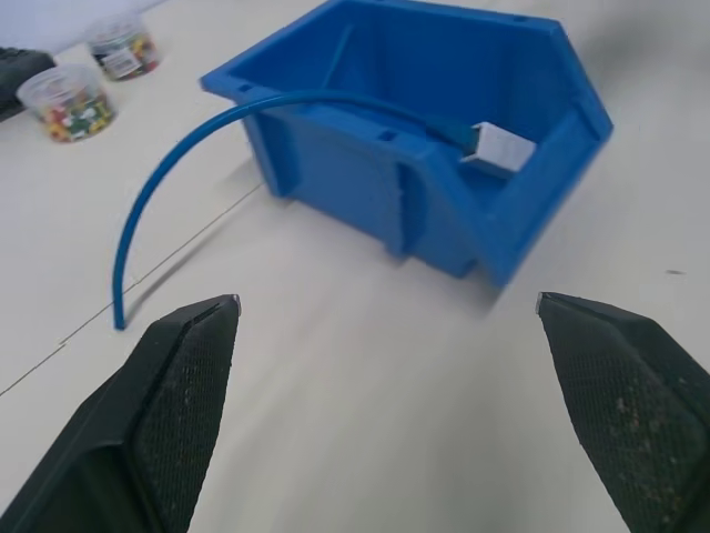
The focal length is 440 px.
point [609, 383] z-depth (meters) = 0.074
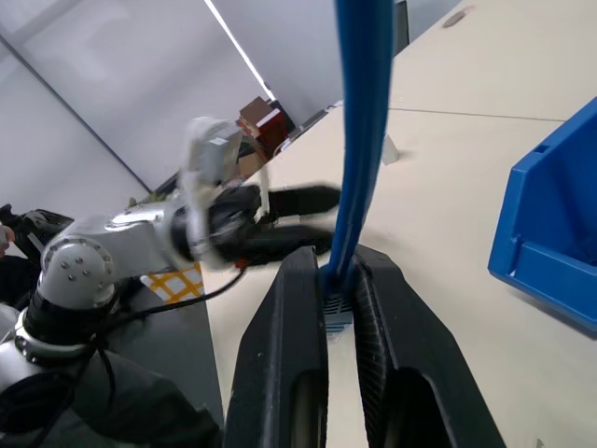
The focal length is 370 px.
point [340, 240] z-depth (meters) = 0.074
